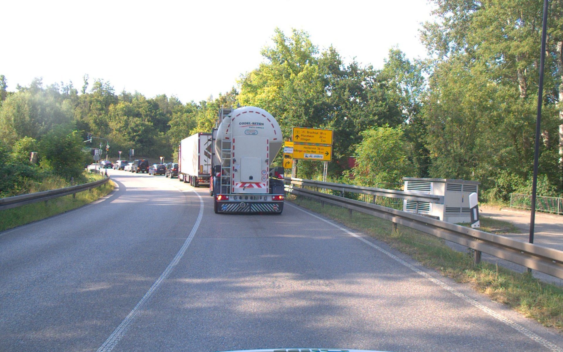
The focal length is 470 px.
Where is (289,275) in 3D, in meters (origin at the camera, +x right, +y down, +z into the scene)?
(0.05, 1.47, 7.14)

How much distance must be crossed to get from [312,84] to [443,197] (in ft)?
97.1

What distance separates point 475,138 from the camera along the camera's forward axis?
22.3m

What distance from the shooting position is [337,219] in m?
15.4

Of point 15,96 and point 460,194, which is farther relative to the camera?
point 15,96

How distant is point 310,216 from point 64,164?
2010cm

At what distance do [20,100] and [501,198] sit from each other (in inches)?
2107

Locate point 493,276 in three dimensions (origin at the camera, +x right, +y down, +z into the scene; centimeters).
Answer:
(306, 146, 699)

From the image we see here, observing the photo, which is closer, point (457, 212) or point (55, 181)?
point (457, 212)

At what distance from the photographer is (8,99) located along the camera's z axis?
2251 inches

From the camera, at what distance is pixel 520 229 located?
69.4ft

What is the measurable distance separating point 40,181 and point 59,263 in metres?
21.9

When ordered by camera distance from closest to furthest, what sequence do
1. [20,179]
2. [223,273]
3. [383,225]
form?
[223,273]
[383,225]
[20,179]

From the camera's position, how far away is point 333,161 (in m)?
38.5

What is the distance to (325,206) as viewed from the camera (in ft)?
69.3

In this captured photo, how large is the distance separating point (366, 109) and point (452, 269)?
32.0m

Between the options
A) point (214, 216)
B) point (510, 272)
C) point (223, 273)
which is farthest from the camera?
point (214, 216)

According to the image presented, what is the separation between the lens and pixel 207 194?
29.5m

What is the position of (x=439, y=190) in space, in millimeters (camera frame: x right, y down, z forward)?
(6426, 709, 19831)

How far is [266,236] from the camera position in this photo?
1148 cm

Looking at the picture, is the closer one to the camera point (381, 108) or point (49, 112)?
point (381, 108)

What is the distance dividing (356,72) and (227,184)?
28734 mm

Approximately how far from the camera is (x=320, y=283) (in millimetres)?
6677
